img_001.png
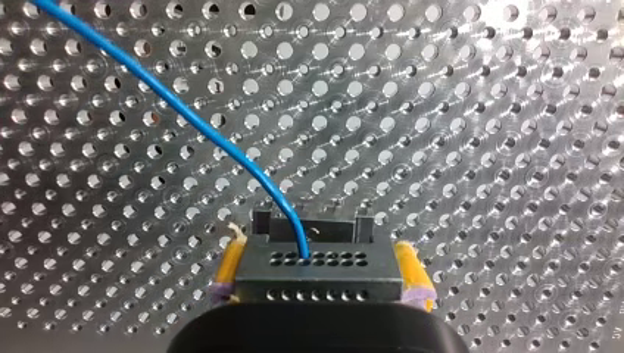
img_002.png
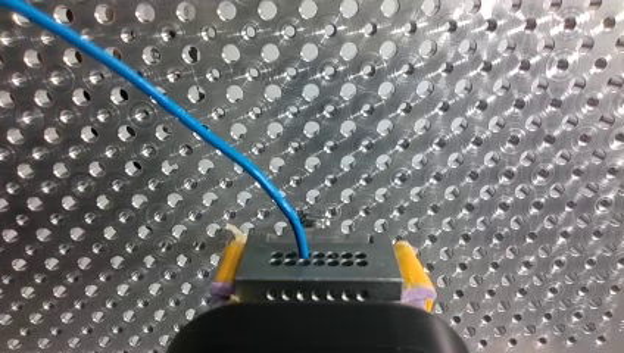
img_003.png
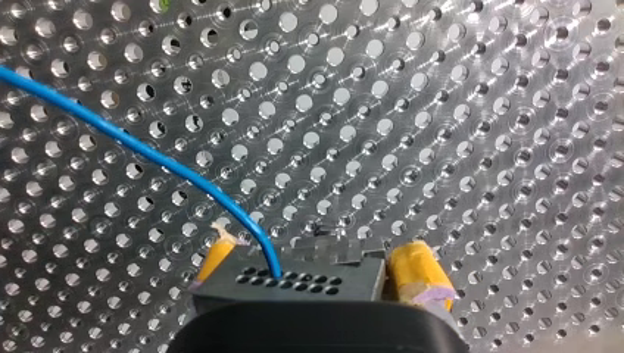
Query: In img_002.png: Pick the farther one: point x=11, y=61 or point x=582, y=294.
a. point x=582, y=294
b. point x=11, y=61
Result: a.
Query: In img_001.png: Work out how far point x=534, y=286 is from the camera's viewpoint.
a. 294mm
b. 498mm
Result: a.
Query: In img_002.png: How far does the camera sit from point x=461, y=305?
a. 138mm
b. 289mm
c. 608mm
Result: b.
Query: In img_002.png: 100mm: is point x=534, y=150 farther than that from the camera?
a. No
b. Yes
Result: b.
